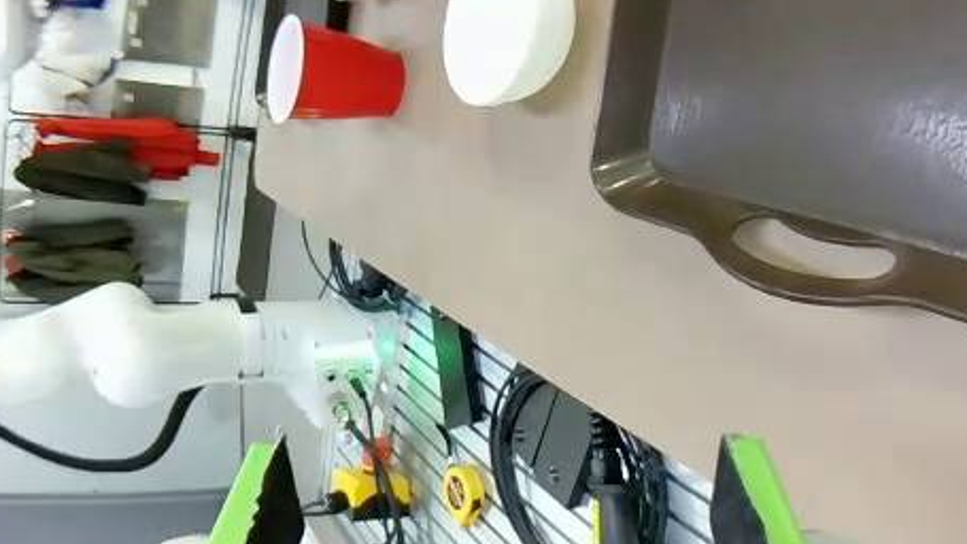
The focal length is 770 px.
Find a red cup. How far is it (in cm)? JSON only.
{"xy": [326, 73], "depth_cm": 64.9}
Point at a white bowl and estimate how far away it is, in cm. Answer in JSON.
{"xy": [511, 9], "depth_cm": 46.0}
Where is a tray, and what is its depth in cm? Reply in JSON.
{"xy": [883, 18], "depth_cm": 29.2}
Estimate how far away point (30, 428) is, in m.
3.93
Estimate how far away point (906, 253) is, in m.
0.28
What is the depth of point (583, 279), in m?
0.47
